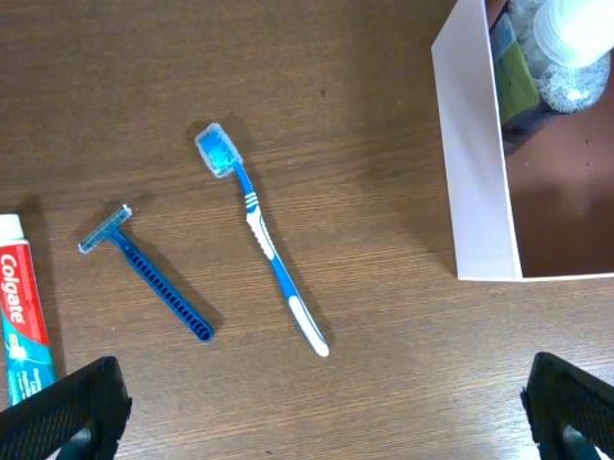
Query: How far to go forward till I'm level with the blue razor at pixel [108, 231]? Answer in cm.
Result: about 19.6 centimetres
Query: The blue-and-white toothbrush at pixel [216, 147] closer than 13 centimetres to the fingertips?
Result: no
Query: Sideways move to line up with the blue razor at pixel [108, 231], please. Answer in cm.
Result: left: 16.0 centimetres
Query: After a 35 centimetres push forward along its pointing axis, is the end effector still shy of the toothpaste tube at pixel [31, 371]?
Result: no
